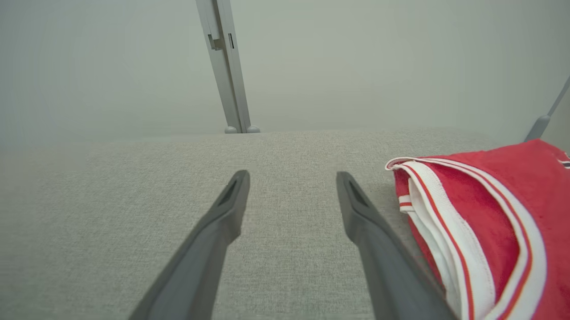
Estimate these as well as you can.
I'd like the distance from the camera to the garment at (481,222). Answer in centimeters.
Around 15.6 centimeters.
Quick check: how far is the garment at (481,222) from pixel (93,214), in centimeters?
The distance is about 37.5 centimeters.
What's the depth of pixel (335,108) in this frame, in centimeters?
It's about 65.4 centimeters away.
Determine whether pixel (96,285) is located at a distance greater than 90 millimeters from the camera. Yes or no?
yes
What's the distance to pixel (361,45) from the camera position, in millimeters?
Looks like 558 millimeters.
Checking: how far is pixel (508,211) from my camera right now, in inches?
Looks like 5.9 inches.
